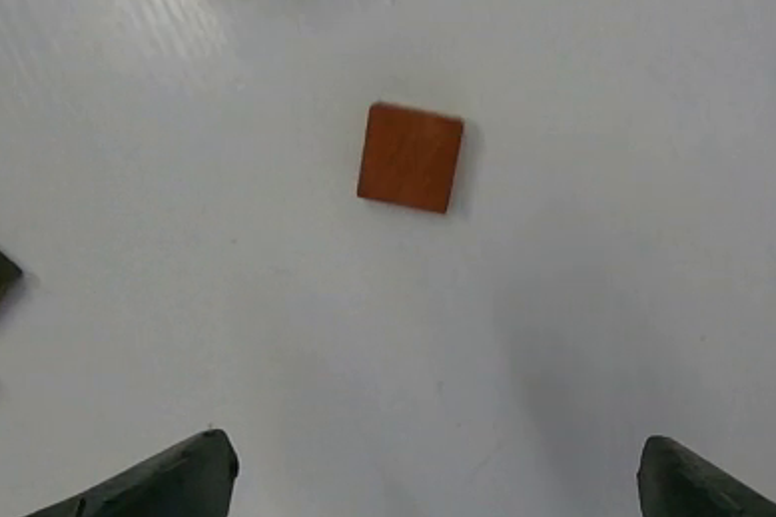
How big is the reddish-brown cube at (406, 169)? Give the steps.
Real span ≈ 3.0 cm
Edges: (399, 207), (418, 111)
Span in the image = √((418 − 399)² + (207 − 111)²) = 98 px
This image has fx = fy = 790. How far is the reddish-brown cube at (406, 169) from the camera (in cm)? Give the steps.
Depth = focal length × real span / span in the image = 790 × 3.0 / 98 = 24.2 cm
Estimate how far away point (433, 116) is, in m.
0.245
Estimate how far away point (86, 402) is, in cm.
29.8
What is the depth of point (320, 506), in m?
0.313
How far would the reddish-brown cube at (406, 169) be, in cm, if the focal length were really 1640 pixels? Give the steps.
Depth = focal length × real span / span in the image = 1640 × 3.0 / 98 = 50.2 cm
